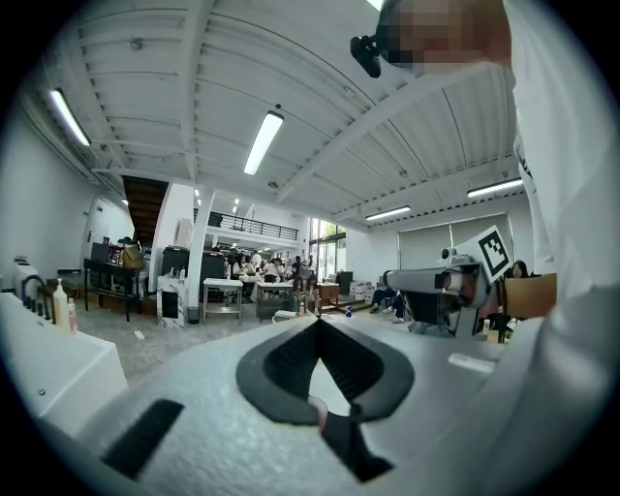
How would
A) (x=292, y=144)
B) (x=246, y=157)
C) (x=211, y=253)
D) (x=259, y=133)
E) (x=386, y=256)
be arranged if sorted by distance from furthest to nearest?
(x=386, y=256) > (x=211, y=253) > (x=246, y=157) > (x=292, y=144) > (x=259, y=133)

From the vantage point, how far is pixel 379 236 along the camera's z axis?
498.7 cm

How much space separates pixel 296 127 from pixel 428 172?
242.1 cm

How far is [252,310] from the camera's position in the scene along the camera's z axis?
3325 millimetres

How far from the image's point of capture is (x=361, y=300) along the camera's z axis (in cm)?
471.0

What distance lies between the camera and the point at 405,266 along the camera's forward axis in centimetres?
443.4

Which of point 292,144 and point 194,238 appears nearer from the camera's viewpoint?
point 292,144

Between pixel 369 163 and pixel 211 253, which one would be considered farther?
pixel 211 253

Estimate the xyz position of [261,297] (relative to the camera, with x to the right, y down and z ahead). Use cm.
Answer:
(-114.2, 111.7, 300.3)

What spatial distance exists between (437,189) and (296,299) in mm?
4080

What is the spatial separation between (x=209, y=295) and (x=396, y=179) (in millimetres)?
4596

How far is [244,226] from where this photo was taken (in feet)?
17.99

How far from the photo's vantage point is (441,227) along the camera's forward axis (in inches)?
145.37

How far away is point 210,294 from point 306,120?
363.1 centimetres

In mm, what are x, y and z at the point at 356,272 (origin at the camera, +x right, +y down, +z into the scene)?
(1670, 990, 5428)

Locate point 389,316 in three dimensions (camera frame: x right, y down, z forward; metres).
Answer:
(2.006, 1.824, 3.376)

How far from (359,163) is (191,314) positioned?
157.20 inches

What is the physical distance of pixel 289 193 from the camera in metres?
2.97

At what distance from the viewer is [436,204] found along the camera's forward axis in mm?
3226

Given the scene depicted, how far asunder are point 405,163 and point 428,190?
1.02 m

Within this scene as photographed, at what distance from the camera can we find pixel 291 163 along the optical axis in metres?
2.34

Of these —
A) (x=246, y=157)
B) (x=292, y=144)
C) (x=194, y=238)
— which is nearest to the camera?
(x=292, y=144)

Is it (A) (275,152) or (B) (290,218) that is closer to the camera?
(A) (275,152)
